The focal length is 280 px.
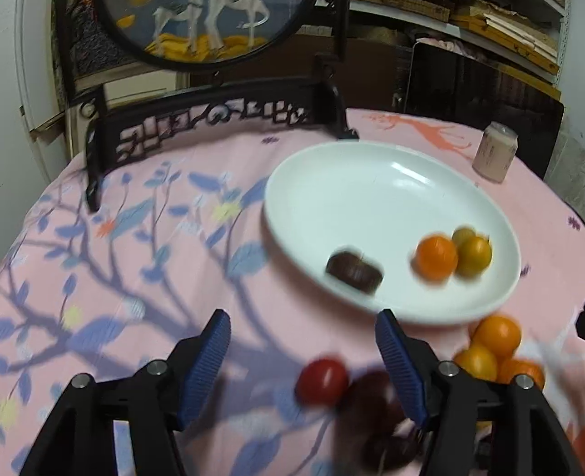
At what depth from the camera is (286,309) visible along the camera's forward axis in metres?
0.195

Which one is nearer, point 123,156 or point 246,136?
point 123,156

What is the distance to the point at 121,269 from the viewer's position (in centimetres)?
21.3

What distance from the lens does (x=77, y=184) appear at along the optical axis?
0.306 meters

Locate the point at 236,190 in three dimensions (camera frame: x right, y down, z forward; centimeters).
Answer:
(-6.2, -5.3, 30.4)

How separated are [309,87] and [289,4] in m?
0.140

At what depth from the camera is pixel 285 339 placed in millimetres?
178

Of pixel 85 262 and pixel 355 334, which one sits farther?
pixel 85 262

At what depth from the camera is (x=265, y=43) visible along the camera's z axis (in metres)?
0.317

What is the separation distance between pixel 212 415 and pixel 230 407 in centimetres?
1.3

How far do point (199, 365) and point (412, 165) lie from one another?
1.099ft

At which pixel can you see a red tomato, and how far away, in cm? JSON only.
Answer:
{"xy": [322, 381], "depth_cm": 13.5}

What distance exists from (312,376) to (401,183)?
10.20 inches

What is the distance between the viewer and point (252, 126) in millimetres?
428

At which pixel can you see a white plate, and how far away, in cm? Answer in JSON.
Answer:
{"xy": [360, 189], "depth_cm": 30.5}

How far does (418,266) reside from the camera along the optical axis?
210 mm

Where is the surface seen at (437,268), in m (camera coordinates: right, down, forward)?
(0.113, 0.023, 0.197)

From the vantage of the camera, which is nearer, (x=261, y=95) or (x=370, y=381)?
(x=370, y=381)

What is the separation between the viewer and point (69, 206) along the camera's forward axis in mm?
275

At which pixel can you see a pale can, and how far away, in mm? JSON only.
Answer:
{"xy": [494, 157], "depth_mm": 350}

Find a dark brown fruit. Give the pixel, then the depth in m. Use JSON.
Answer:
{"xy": [354, 268], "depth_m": 0.183}

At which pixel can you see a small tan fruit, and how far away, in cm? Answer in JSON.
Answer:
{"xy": [462, 235], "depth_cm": 22.0}
